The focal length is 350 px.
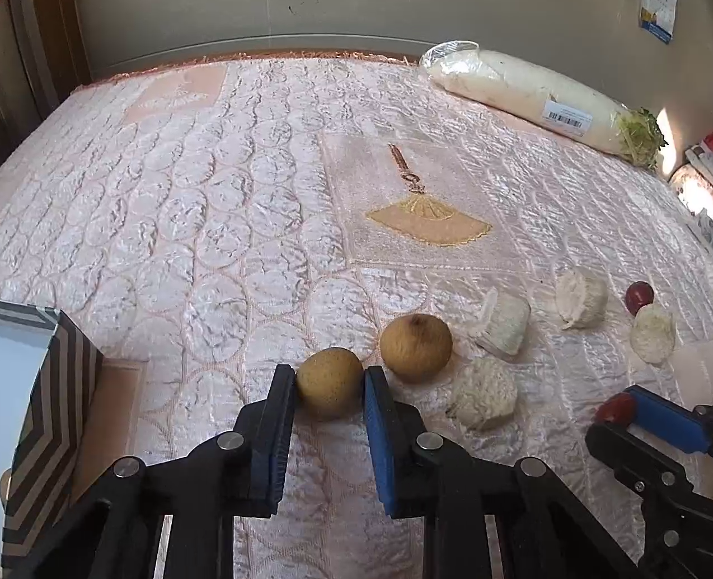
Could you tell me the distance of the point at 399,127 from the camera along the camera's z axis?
26.6 centimetres

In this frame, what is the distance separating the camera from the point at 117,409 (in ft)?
0.352

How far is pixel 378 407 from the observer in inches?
3.75

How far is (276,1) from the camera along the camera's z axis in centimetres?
44.1

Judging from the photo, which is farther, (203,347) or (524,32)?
(524,32)

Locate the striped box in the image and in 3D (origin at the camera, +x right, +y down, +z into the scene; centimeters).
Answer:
(52, 406), at (-10.5, 4.1, 7.9)

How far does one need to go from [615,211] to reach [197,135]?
0.363m

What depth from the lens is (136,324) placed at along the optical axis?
0.132 meters

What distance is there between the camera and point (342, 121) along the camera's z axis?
260 millimetres

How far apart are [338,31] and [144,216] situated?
0.558m

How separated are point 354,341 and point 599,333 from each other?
0.142 metres

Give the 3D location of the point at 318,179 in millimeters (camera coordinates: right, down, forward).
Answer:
(-23, -69, 207)

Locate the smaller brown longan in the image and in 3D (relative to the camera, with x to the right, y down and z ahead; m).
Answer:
(330, 382), at (-0.008, 0.031, 0.111)

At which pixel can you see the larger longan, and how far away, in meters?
(416, 339), 0.124 meters

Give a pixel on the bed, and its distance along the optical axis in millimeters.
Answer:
(231, 221), 176 millimeters

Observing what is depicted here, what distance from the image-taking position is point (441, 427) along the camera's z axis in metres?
0.124

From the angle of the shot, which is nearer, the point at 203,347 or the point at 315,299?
the point at 203,347

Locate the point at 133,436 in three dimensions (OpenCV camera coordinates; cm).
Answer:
(-8.4, 5.7, 10.3)

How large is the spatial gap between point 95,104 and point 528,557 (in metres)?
0.501

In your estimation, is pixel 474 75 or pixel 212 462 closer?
pixel 212 462

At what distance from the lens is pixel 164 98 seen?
279 millimetres
